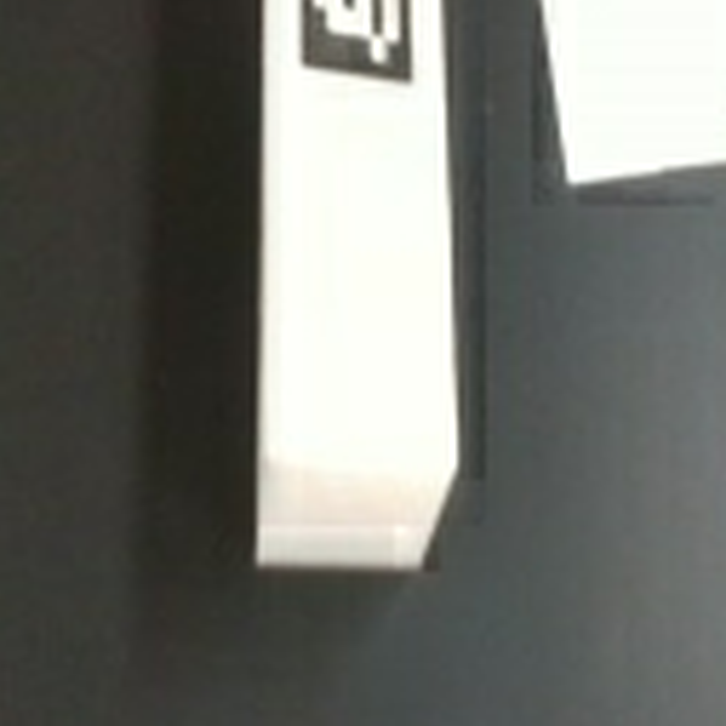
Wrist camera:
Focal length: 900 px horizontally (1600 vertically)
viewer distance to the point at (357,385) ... 0.14 meters
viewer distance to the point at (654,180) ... 0.20 meters
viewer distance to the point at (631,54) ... 0.20 meters
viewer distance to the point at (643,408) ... 0.18 meters
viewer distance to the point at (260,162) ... 0.18 meters
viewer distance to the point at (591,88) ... 0.20 meters
